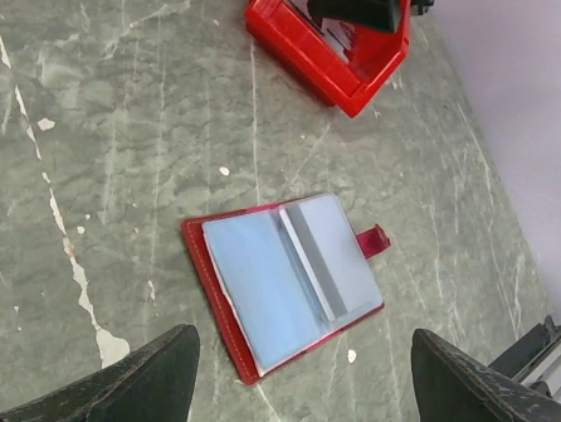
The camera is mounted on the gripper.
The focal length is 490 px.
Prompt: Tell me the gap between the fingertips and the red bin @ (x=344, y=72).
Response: Approximately 31.7 cm

